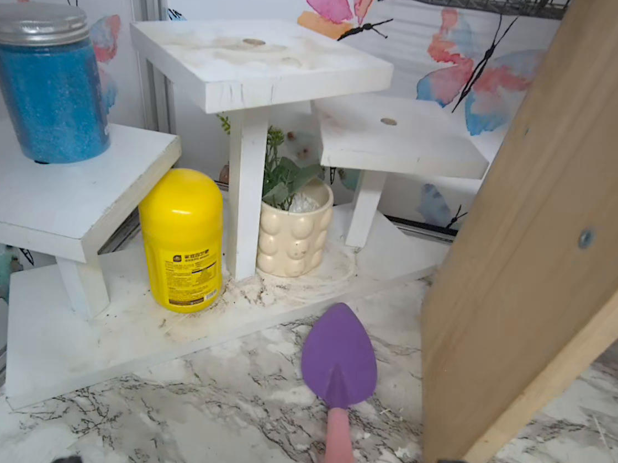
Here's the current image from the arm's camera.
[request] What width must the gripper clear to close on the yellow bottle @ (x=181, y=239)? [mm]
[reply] 67 mm.
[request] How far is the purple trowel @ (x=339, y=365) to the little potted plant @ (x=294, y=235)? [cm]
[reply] 13 cm.
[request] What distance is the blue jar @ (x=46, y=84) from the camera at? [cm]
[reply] 24 cm.
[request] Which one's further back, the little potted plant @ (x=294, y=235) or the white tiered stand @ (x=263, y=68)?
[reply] The little potted plant.
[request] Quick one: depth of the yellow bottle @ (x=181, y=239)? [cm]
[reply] 31 cm.
